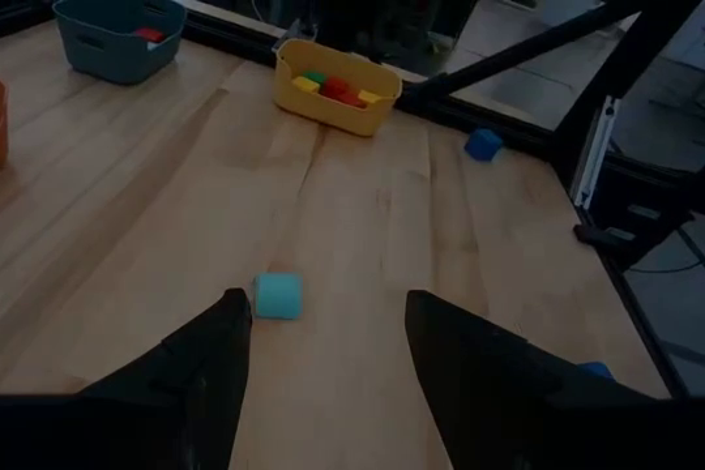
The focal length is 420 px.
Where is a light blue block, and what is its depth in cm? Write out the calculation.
Location: (278, 297)
Edges: (276, 272), (276, 319)
Size in pixels = 319 − 272 = 47 px
Real size ≈ 3.2 cm
Depth = focal length × real size / size in pixels = 420 × 3.2 / 47 = 28.6 cm
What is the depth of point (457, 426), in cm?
8.1
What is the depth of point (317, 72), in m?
0.553
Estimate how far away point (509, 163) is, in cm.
57.6
